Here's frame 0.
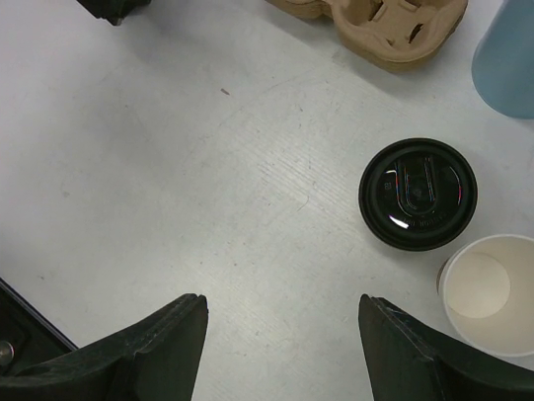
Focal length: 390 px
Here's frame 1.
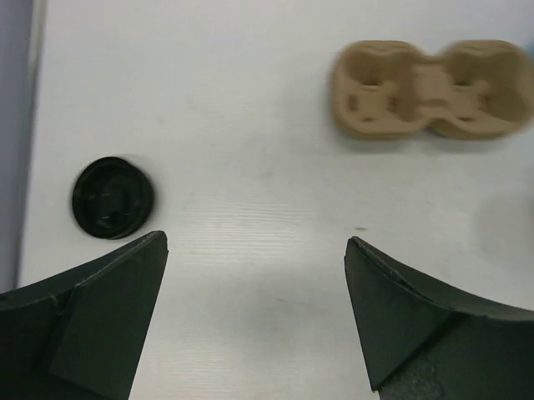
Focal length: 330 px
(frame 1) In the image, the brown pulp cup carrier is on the right.
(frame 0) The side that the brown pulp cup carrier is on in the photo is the right.
